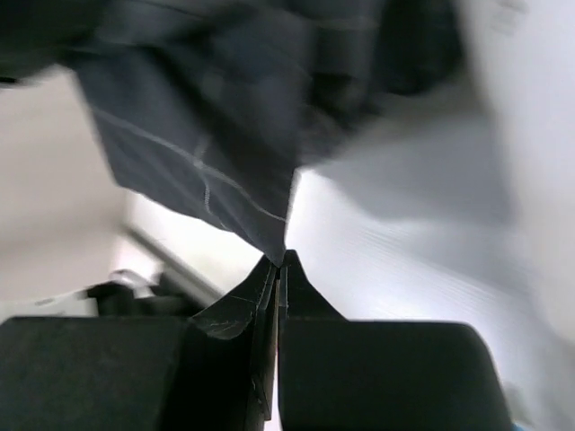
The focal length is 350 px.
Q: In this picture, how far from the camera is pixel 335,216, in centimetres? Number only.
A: 36.3
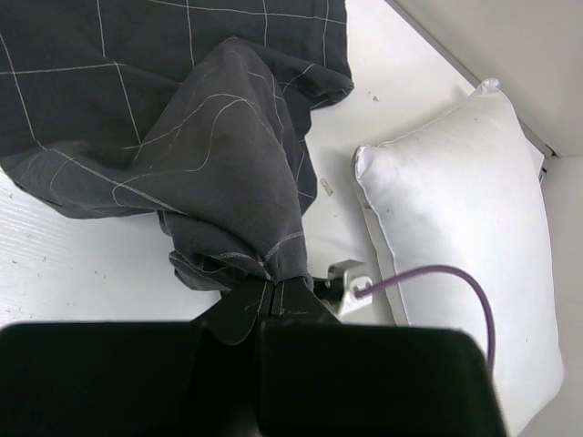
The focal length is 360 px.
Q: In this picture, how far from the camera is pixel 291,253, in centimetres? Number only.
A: 13.5
